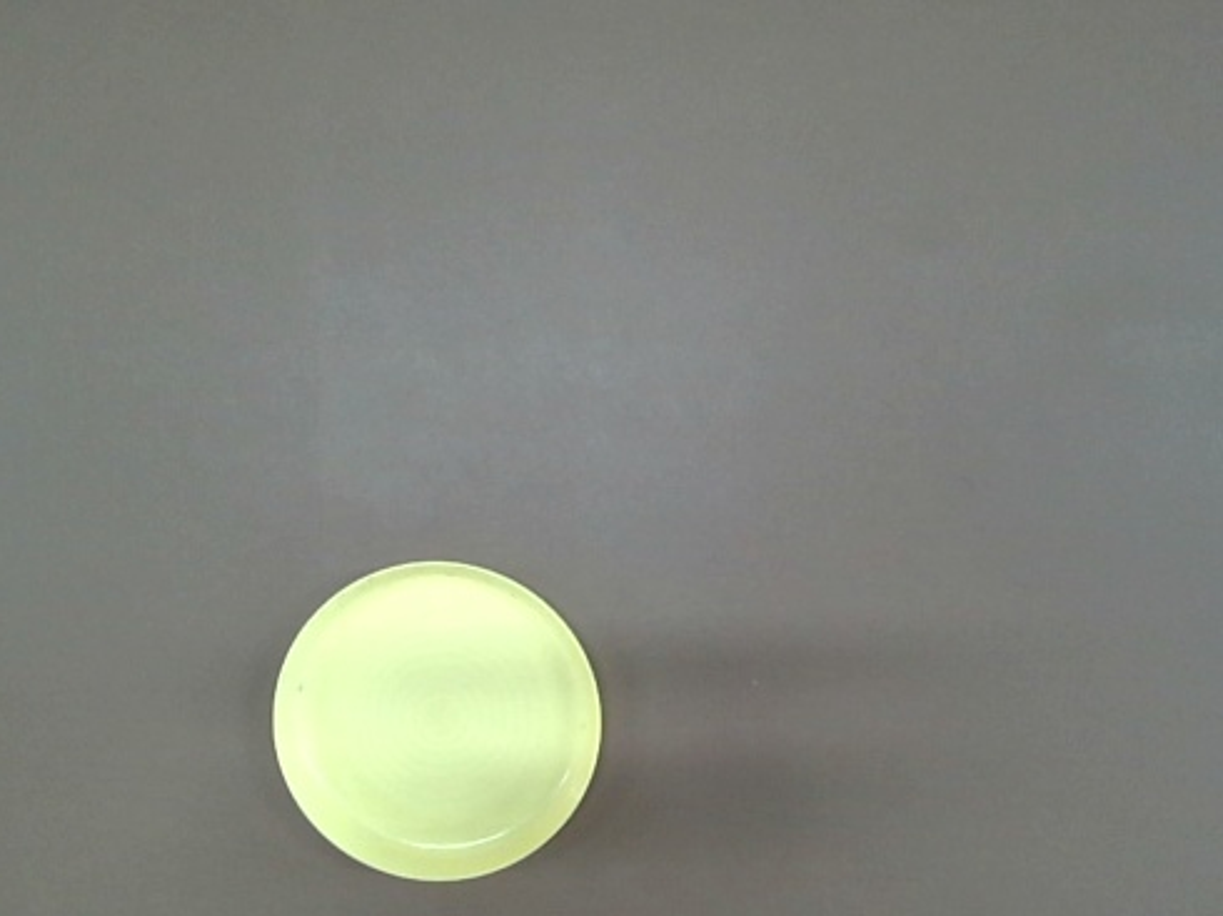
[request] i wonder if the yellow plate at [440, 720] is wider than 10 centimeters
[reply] yep
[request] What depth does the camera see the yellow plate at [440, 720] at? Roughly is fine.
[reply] 56 centimeters
